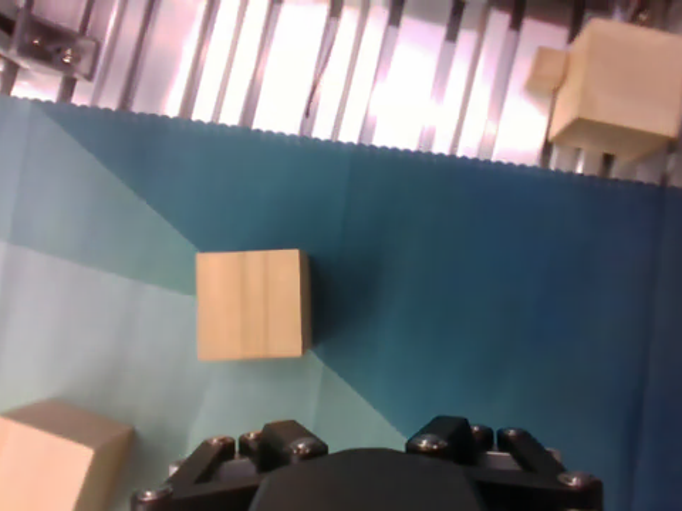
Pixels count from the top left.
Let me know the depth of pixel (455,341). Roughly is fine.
Pixel (455,341) sits about 405 mm away.
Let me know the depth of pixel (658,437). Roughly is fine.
Pixel (658,437) sits about 399 mm away.
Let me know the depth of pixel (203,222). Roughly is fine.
Pixel (203,222) sits about 413 mm away.
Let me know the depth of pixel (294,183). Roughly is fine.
Pixel (294,183) sits about 410 mm away.
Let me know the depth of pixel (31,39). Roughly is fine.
Pixel (31,39) sits about 404 mm away.
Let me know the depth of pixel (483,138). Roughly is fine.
Pixel (483,138) sits about 407 mm away.
